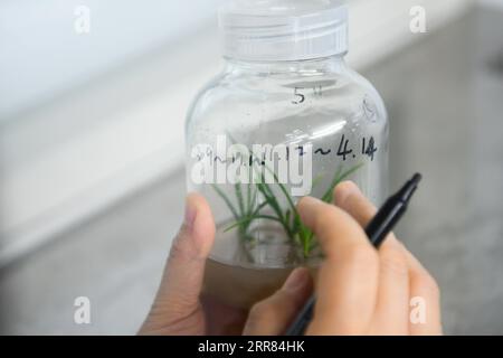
### The black marker pen — how wide is it in reality? A rough figure will do.
About 1 cm.

### How far into the scene is the black marker pen, counting from the camera? A rough figure will do.
Roughly 60 cm.

